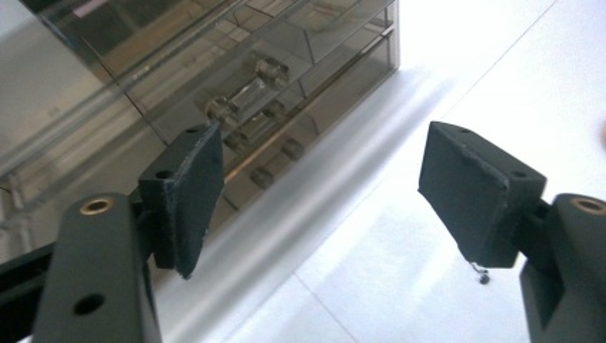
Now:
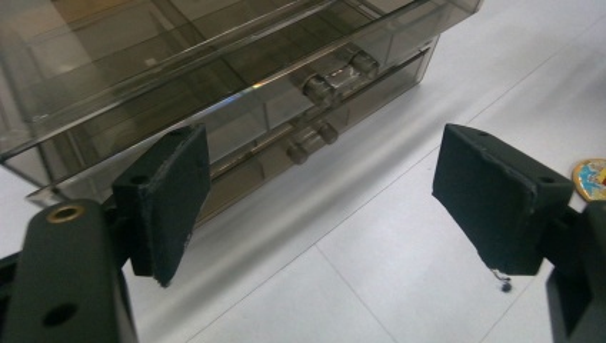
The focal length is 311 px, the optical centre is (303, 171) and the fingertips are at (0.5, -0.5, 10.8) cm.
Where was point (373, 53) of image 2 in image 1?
[282, 55]
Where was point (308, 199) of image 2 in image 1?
[284, 223]
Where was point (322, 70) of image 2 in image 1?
[227, 89]
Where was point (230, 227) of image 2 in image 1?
[208, 267]
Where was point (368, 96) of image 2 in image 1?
[332, 98]
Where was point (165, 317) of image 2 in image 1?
out of view
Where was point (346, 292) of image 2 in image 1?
[329, 323]
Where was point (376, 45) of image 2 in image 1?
[292, 45]
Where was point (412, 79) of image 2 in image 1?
[387, 67]
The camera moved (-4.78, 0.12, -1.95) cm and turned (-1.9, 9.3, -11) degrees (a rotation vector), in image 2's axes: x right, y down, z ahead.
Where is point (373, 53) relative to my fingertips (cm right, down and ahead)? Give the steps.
Same point in image 1: (282, 55)
Lens distortion: small
Without the rotation = (282, 55) rotated by (1.9, -9.3, 11) degrees = (255, 34)
Shift in x = 255 - 373 = -118 px
Pixels from centre = 255 - 303 = -48 px
Depth = (focal length · move right - pixels from centre · move ahead) / shift = (311 · (-4.78) - (-48) · (-1.95)) / (-118) = (-1486.58 - 93.6) / (-118) = -1580.18 / (-118) = 13.4 cm
Right of the camera = (x - centre x) · depth / focal length = (373 - 303) · 13.4 / 311 = 3.0 cm
Down from the camera = (y - centre y) · depth / focal length = (53 - 171) · 13.4 / 311 = -5.1 cm
Offset = (right, down, depth) - fingertips = (3.0, -5.1, 13.4) - (0.5, -0.5, 10.8) = (2.5, -4.6, 2.6) cm
Would the fingertips close on that exact spot? no
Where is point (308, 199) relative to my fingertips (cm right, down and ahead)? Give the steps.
Same point in image 1: (284, 223)
Lens distortion: small
Without the rotation = (284, 223) rotated by (1.9, -9.3, 11) degrees = (224, 204)
Shift in x = 224 - 308 = -84 px
Pixels from centre = 224 - 303 = -79 px
Depth = (focal length · move right - pixels from centre · move ahead) / shift = (311 · (-4.78) - (-79) · (-1.95)) / (-84) = (-1486.58 - 154.05) / (-84) = -1640.63 / (-84) = 19.5 cm
Right of the camera = (x - centre x) · depth / focal length = (308 - 303) · 19.5 / 311 = 0.3 cm
Down from the camera = (y - centre y) · depth / focal length = (199 - 171) · 19.5 / 311 = 1.8 cm
Offset = (right, down, depth) - fingertips = (0.3, 1.8, 19.5) - (0.5, -0.5, 10.8) = (-0.2, 2.3, 8.7) cm
Would the fingertips close on that exact spot? no
